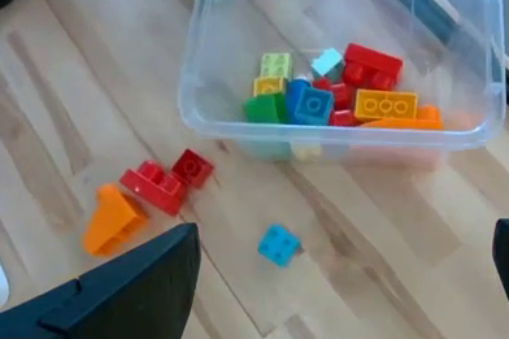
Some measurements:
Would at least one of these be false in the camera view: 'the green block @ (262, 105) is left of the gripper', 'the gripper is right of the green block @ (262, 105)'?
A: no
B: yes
A

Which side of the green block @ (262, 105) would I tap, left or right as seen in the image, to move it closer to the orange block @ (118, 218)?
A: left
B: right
B

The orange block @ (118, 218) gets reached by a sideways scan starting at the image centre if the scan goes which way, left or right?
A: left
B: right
A

